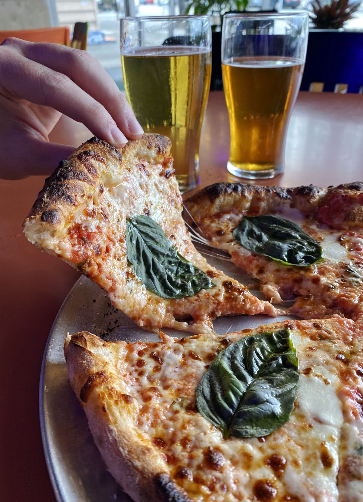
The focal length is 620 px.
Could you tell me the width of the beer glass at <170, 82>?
72 mm.
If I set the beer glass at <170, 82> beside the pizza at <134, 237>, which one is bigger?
The pizza.
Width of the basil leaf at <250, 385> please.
51 mm.
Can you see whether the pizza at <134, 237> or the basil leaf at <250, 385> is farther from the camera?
The pizza.
